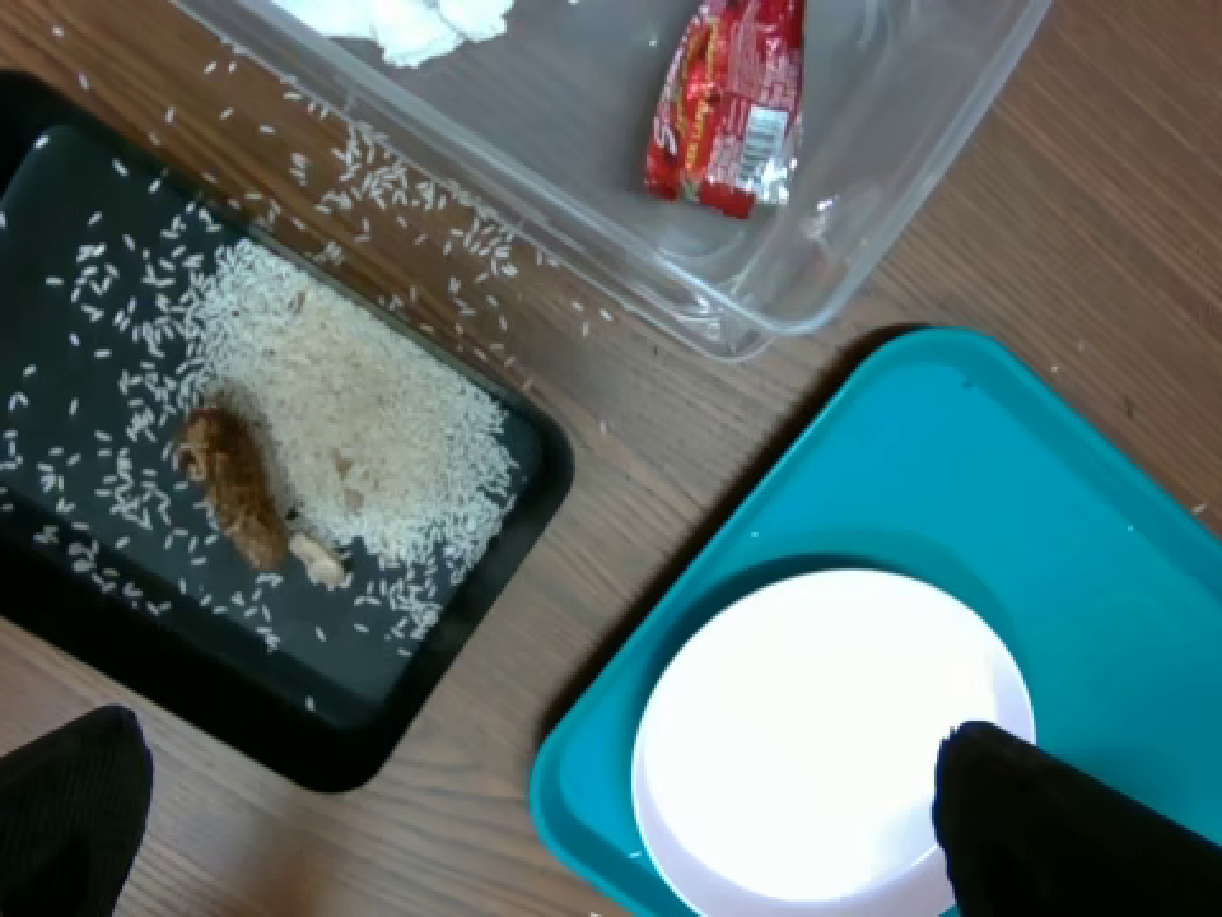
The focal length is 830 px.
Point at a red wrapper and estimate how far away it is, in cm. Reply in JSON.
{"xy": [729, 105], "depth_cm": 32.1}
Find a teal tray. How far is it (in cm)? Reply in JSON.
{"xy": [948, 482], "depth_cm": 37.8}
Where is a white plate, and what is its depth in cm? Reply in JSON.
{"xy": [813, 696], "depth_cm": 38.7}
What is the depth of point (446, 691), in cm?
37.9
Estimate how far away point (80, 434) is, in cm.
35.0
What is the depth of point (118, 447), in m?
0.351
